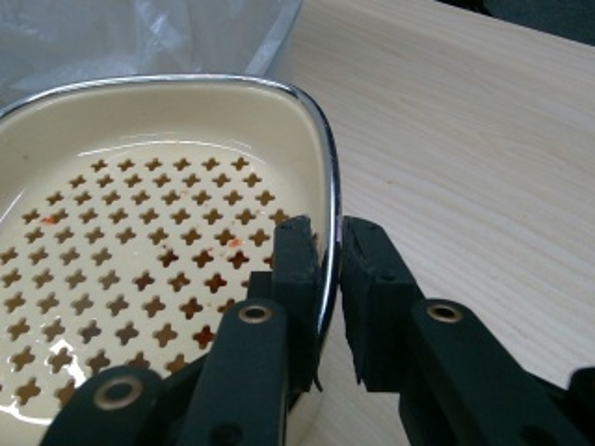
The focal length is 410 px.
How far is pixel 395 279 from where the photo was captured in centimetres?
7.8

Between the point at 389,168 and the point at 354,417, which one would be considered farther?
the point at 389,168

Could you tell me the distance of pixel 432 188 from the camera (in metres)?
0.29

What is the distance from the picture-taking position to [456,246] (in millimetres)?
256

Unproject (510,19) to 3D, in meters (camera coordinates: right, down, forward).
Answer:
(0.818, -0.783, 1.557)

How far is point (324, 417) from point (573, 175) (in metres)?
0.24

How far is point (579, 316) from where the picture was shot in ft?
0.73

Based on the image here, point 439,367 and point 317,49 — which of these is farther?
point 317,49

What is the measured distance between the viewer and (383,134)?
32.3 cm

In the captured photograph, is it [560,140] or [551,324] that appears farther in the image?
[560,140]

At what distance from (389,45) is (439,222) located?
0.719 ft

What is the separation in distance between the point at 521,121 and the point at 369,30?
187 millimetres

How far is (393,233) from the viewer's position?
0.27 m

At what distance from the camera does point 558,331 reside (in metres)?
0.22

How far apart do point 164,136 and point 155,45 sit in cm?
5.4

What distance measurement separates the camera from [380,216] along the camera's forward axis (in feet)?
0.90

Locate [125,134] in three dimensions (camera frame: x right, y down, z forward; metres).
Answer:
(-0.078, -0.040, 0.182)
